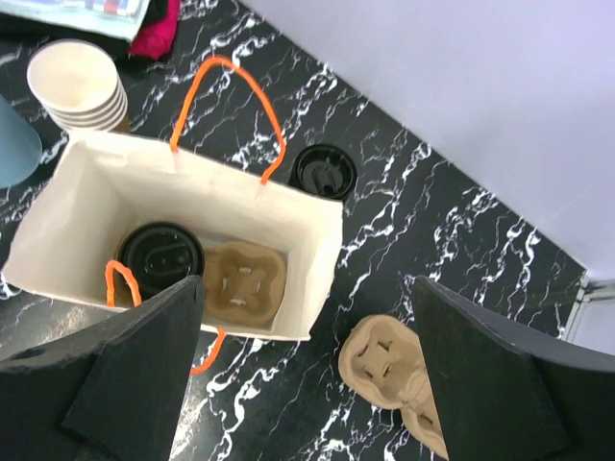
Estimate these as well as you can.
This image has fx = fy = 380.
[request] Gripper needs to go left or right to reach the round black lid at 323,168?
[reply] right
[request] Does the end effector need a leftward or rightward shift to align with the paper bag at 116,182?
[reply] left
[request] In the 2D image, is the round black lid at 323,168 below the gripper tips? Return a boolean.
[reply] false
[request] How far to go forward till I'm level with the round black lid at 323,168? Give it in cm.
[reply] 34.1 centimetres
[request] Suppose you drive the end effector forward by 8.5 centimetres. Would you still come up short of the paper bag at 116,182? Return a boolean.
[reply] true
